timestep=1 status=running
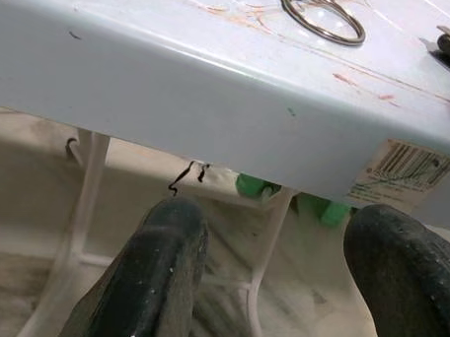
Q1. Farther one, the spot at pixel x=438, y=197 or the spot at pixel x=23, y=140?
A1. the spot at pixel x=23, y=140

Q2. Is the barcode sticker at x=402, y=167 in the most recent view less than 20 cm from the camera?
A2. yep

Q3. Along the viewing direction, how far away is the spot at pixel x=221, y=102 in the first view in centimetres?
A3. 14 cm

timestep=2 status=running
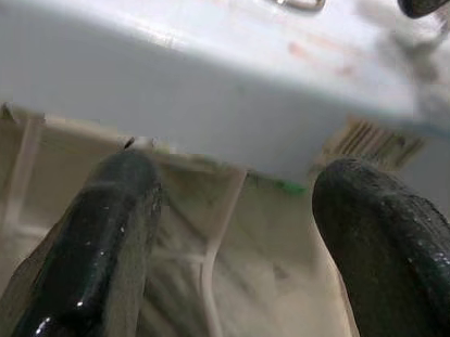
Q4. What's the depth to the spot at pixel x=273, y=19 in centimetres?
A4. 16 cm

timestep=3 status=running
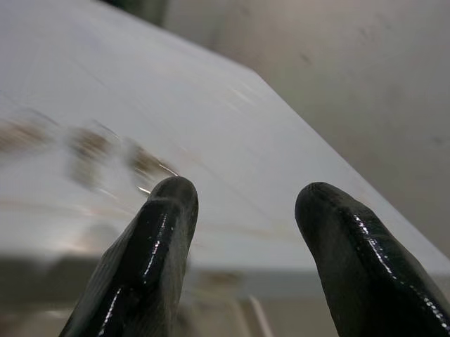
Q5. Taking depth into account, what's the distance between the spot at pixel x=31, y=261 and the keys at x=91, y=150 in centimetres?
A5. 10 cm

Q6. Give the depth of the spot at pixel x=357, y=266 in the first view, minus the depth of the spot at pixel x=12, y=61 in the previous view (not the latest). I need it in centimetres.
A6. -3 cm

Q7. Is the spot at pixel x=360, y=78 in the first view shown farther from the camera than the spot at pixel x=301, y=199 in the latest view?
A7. yep

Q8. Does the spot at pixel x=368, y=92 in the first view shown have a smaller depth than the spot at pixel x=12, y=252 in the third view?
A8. nope

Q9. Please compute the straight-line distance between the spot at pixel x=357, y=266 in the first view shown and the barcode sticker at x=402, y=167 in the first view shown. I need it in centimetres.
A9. 8 cm

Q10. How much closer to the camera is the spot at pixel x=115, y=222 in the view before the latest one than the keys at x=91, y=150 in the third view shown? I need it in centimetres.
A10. 14 cm

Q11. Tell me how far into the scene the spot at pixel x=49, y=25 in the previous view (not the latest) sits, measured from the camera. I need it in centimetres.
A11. 12 cm

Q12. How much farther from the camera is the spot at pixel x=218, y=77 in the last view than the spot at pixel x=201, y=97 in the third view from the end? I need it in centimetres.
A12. 55 cm

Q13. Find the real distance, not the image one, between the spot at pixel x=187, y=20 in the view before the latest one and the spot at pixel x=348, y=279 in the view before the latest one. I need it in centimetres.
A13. 9 cm

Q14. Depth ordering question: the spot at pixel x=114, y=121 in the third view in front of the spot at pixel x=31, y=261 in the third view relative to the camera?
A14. nope

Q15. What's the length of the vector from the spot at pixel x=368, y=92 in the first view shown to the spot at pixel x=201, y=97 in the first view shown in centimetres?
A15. 7 cm

